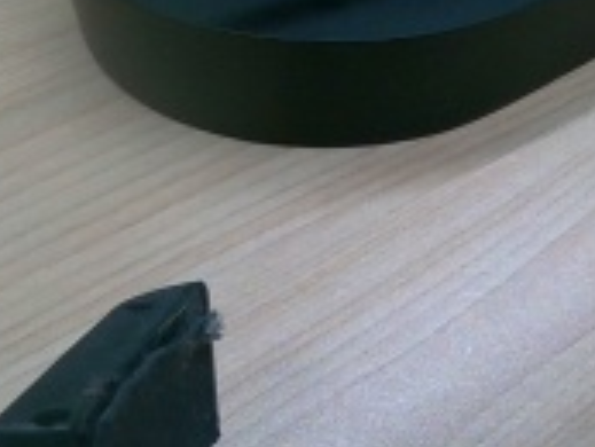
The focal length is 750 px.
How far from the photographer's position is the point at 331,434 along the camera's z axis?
0.137 meters

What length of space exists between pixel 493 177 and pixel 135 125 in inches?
3.63

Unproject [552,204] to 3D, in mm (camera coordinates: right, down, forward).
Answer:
(61, -5, 175)

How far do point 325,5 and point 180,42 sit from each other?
6.8 centimetres

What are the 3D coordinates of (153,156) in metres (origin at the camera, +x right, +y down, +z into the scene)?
(-0.035, -0.016, 0.193)

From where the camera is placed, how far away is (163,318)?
0.300 ft

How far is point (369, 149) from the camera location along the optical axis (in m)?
0.191

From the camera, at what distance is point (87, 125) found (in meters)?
0.203

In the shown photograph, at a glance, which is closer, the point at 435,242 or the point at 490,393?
the point at 490,393

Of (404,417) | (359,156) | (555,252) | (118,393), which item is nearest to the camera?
(118,393)

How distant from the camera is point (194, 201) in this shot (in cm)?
18.2

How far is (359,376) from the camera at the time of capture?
145 millimetres

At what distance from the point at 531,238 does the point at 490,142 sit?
0.113 feet

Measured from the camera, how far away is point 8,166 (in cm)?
19.4

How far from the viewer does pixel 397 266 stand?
164 mm

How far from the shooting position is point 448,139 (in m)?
0.193

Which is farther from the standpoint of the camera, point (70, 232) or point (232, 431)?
point (70, 232)

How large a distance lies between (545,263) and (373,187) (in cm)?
4.5

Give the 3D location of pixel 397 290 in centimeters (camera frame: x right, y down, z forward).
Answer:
(2.2, 1.4, 15.9)

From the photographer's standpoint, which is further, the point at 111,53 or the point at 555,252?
the point at 111,53

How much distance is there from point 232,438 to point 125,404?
0.219 feet

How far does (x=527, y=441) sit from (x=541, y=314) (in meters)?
0.031

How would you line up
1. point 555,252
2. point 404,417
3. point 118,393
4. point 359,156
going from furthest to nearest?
point 359,156, point 555,252, point 404,417, point 118,393
